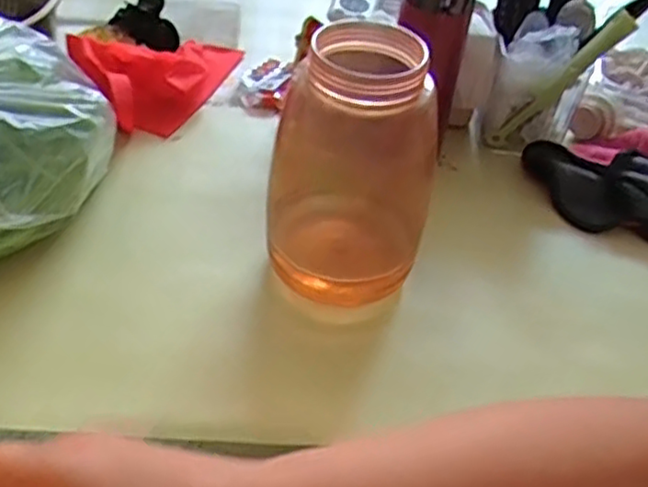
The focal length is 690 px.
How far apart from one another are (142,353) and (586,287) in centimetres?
37.2

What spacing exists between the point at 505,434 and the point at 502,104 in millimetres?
485

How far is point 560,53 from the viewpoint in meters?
0.665

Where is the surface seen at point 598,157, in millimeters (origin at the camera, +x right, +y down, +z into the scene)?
(273, -85, 686)

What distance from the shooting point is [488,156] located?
28.41 inches

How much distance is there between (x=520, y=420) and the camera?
30.4cm

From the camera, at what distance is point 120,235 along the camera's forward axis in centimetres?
59.6

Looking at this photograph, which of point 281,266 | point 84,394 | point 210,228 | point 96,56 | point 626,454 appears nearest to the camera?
point 626,454

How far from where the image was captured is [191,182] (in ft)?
2.149

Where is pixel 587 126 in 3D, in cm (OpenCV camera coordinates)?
(28.3, -12.5, 74.2)

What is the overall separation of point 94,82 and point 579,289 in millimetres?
481

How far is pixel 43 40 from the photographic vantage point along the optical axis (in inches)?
24.32

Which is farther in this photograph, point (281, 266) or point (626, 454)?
point (281, 266)

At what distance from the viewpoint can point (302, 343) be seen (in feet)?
1.705

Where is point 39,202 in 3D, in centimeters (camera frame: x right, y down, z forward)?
(-21.9, -3.2, 53.0)

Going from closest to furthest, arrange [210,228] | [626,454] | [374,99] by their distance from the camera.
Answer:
[626,454]
[374,99]
[210,228]

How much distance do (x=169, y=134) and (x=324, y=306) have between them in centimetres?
27.8

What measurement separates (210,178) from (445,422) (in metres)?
0.416

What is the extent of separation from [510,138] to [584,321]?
0.253 meters

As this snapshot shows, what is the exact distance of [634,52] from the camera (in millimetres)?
913

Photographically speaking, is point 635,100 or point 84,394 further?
point 635,100

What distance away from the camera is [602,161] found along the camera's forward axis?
68.2 centimetres

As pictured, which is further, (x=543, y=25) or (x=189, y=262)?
(x=543, y=25)
